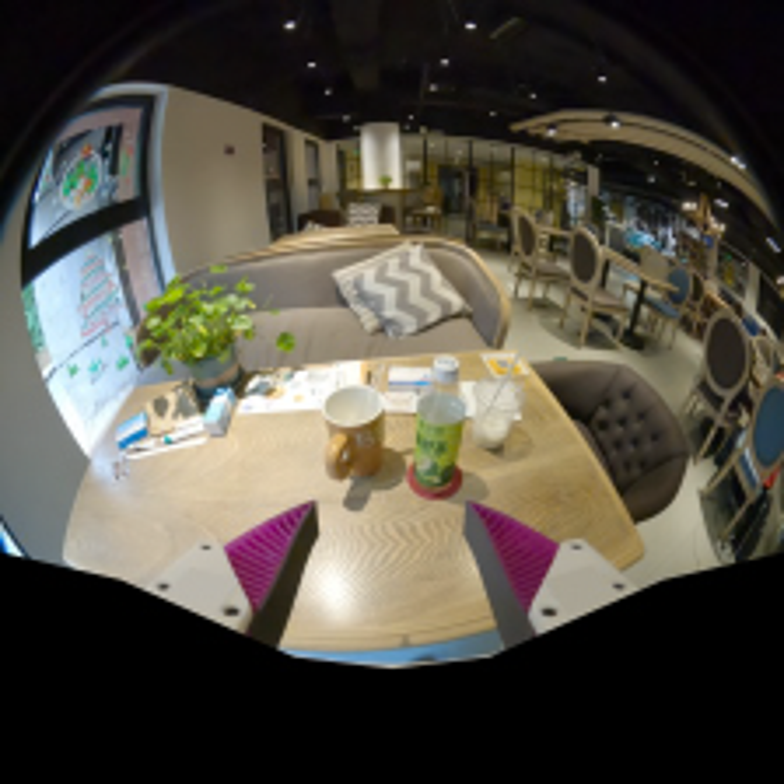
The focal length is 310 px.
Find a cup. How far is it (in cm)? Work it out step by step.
Pixel: (351, 414)
Opposite edges: (353, 386), (353, 474)
Apparent span = 474 - 386 = 88 px
Physical span ≈ 13.4 cm
Depth = focal length · physical span / apparent span = 310 · 13.4 / 88 = 47.2 cm
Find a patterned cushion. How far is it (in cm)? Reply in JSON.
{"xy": [411, 295], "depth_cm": 130.5}
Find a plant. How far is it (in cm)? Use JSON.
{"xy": [190, 323], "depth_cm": 52.8}
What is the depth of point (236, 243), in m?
2.341
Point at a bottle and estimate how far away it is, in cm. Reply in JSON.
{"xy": [442, 411], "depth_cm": 36.6}
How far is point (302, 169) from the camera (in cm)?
374.8
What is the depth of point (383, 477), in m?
0.482
